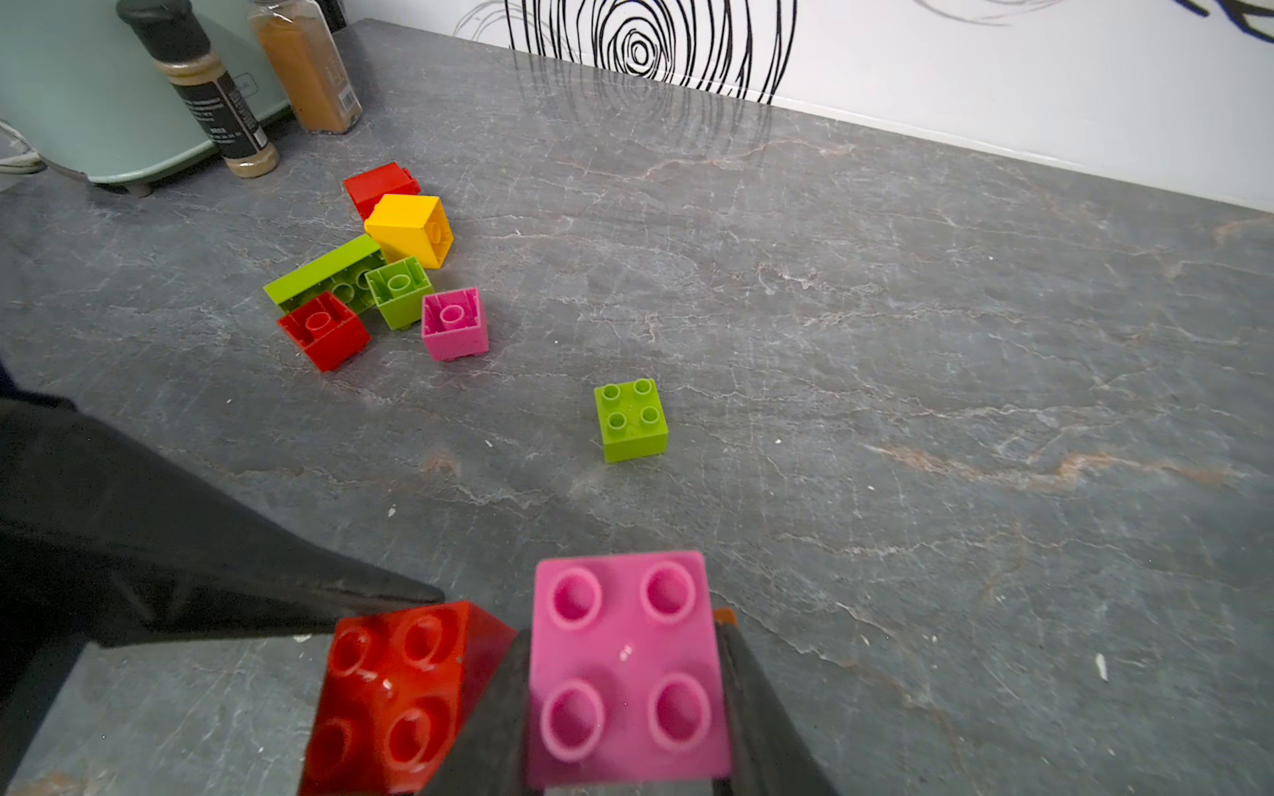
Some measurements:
- Suppose an object were set at the exact midpoint of the yellow square brick at 405,225 and the lime square brick at 630,410. Would it show up left of the yellow square brick at 405,225 in the image?
- No
- In a depth map coloured red for near and blue for far, would the yellow square brick at 405,225 be redder than the pink brick at 626,664?
- No
- Copying the photo's arrangement of the pink brick at 626,664 and the yellow square brick at 405,225 onto a shelf, which side would the yellow square brick at 405,225 occupy, left or right?
- Left
- If the photo is rotated 90 degrees clockwise, which ends up farther right: the lime square brick at 630,410 or the yellow square brick at 405,225?
- The yellow square brick
- In a NumPy image array indexed as img[row, col] with row 0 at the top, is the row index of the yellow square brick at 405,225 smaller than that of the pink brick at 626,664?
- Yes
- In pixel coordinates where y counts downward from the top row, which of the lime square brick at 630,410 or the pink brick at 626,664 has the larger y value?
- The pink brick
